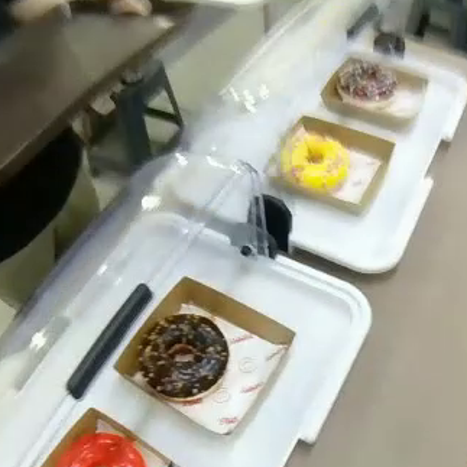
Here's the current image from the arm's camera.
If I tell you to grab whichever is farther right in the image, which do you take, the black handle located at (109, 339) or the chocolate donut located at (185, 347)?
A. the black handle
B. the chocolate donut

B

If the black handle were packed so it is in the same image column as the chocolate donut located at (185, 347), would that mean pushing it right?
A. yes
B. no

A

A robot must accept the correct claim about distance to the camera. Which does it accept: the black handle is nearer or the chocolate donut located at (185, 347) is nearer?
A. the chocolate donut is nearer
B. the black handle is nearer

B

By the rule that equal-sized things look smaller with distance, which of two equal-sized objects at these positions would seem smallest, the chocolate donut located at (185, 347) or the black handle?
A. the chocolate donut
B. the black handle

A

